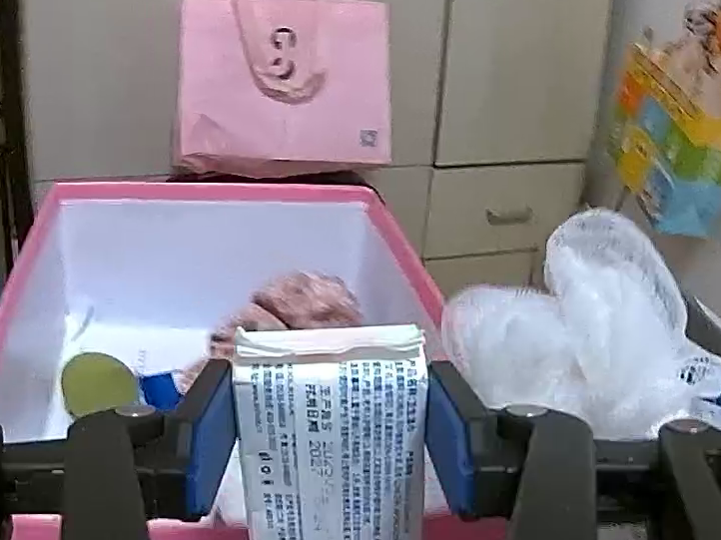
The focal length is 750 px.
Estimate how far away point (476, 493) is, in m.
0.103
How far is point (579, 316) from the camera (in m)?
0.153
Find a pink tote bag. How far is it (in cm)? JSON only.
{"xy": [283, 80], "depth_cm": 108.2}
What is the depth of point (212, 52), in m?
1.065
